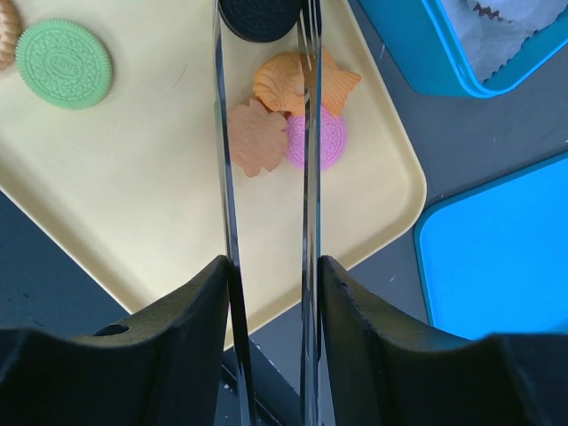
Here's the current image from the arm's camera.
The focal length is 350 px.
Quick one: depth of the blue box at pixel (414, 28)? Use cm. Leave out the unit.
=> 18
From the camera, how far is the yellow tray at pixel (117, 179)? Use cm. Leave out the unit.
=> 21
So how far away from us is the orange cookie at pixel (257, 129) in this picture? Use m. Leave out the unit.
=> 0.21
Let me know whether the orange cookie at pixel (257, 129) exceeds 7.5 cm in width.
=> no
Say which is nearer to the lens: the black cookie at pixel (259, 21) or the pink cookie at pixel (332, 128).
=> black cookie
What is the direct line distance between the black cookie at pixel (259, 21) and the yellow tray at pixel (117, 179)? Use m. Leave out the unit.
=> 0.12
